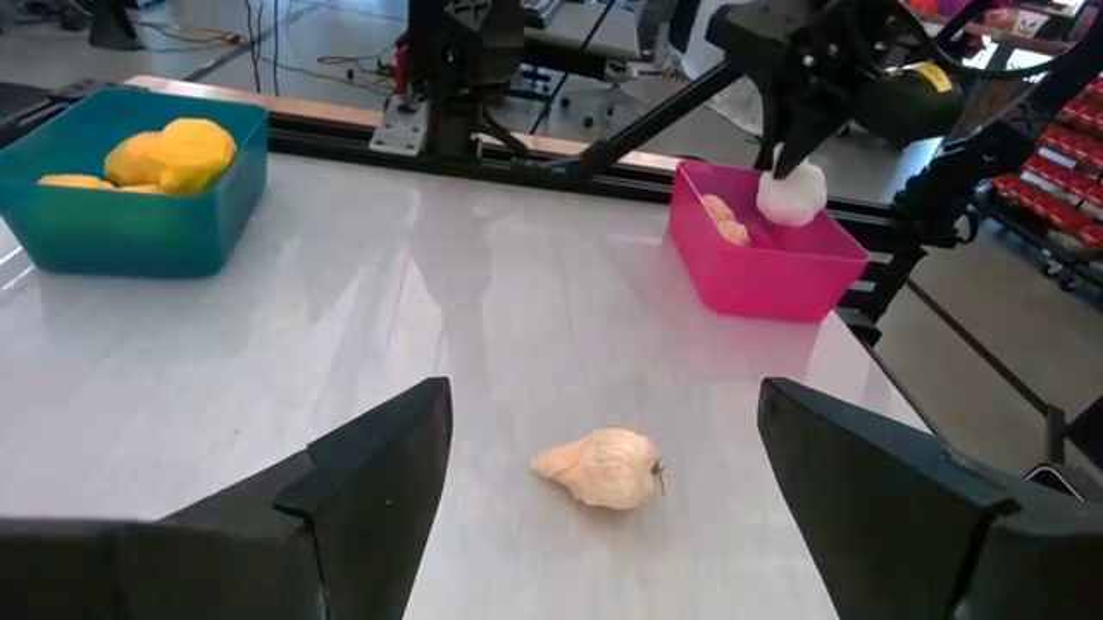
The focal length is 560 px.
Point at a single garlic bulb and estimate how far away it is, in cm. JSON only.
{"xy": [600, 465], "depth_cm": 27.9}
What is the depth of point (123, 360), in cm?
31.9
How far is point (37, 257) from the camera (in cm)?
35.3
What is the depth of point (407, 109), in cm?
62.2
